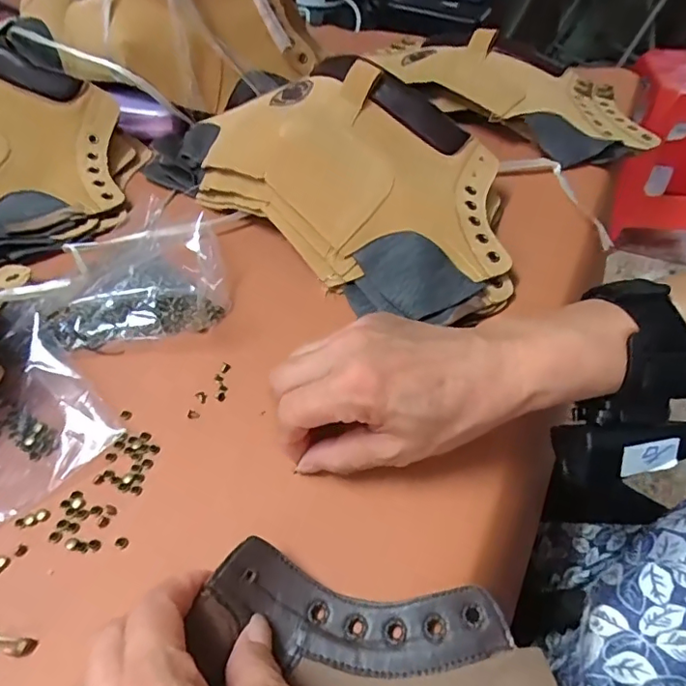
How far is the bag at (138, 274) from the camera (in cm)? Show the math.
Endpoints: (45, 318), (225, 274)
Real size: about 12.8 cm
Apparent size = sqrt((225 - 45)^2 + (318 - 274)^2) = 185 px
Focal length: about 550 px
Distance from the camera = focal length * real size / apparent size = 550 * 12.8 / 185 = 38.1 cm
